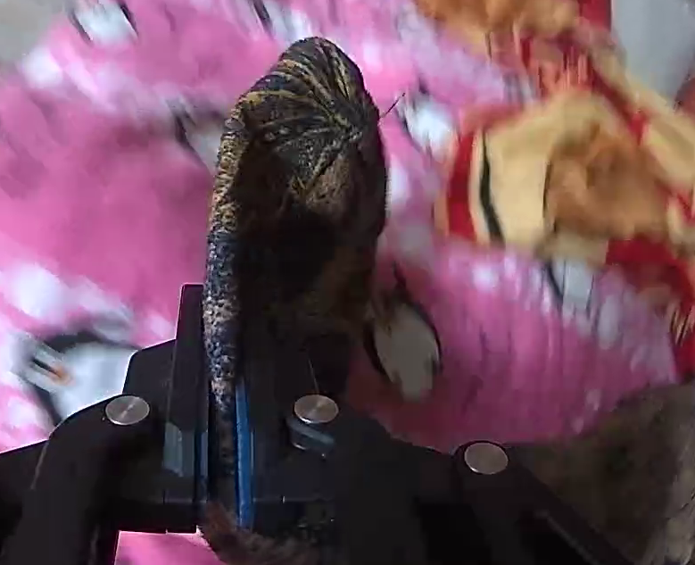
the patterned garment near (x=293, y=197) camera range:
148 millimetres
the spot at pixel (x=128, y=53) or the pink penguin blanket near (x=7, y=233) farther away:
the spot at pixel (x=128, y=53)
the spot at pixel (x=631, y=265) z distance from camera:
293 millimetres
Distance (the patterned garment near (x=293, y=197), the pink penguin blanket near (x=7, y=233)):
90 millimetres
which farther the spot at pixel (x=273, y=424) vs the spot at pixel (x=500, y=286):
the spot at pixel (x=500, y=286)
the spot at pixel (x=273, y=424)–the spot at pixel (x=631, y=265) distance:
279 millimetres
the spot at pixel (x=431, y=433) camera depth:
208 millimetres
